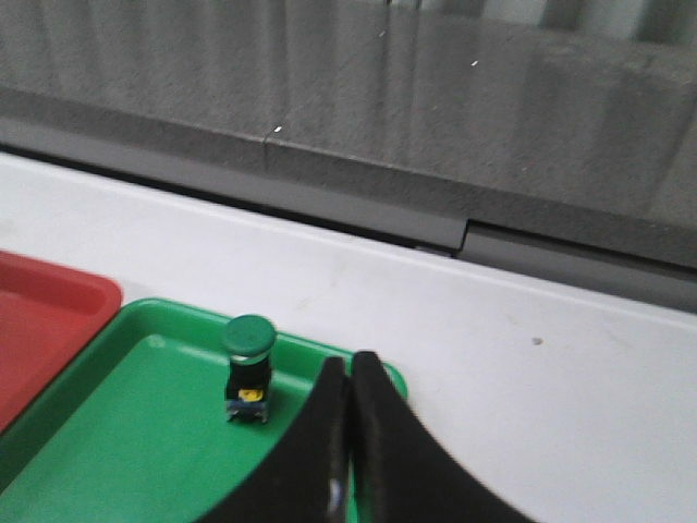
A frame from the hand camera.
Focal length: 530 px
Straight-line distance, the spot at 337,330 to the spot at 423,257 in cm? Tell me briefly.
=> That's roughly 14.6 centimetres.
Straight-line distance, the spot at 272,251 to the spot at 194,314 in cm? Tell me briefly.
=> That's roughly 14.1 centimetres.
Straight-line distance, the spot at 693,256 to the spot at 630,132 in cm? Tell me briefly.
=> That's roughly 20.2 centimetres.
